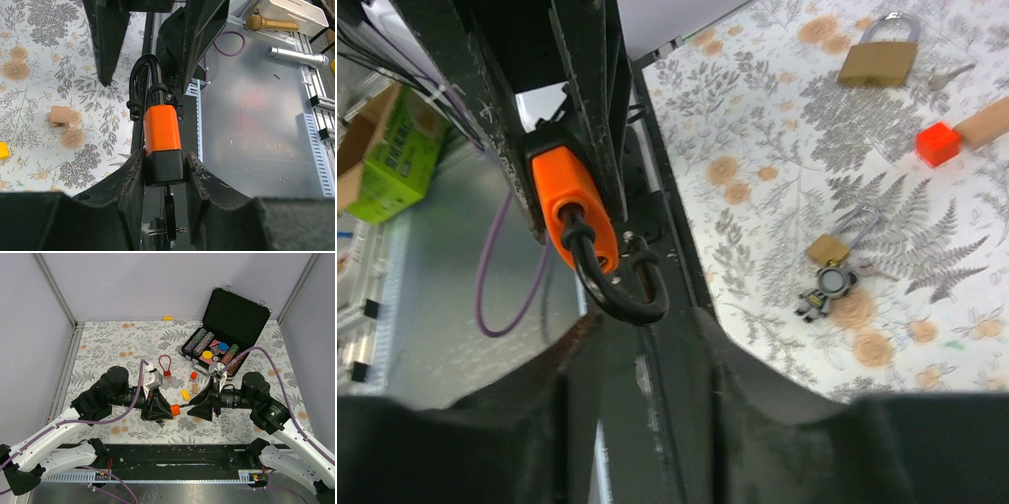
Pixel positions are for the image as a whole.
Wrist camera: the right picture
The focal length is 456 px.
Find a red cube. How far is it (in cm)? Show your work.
Location: (937, 143)
Edges: (928, 128), (948, 160)
Size in the image = √((948 − 928)² + (160 − 128)²) = 38 px
Real size ≈ 3.4 cm
Distance from the camera = focal length × real size / size in the image = 456 × 3.4 / 38 = 40.8 cm
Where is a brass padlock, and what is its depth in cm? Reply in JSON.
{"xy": [875, 61], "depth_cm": 47.3}
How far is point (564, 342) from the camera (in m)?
0.107
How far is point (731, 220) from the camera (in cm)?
48.7
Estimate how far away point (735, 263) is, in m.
0.462
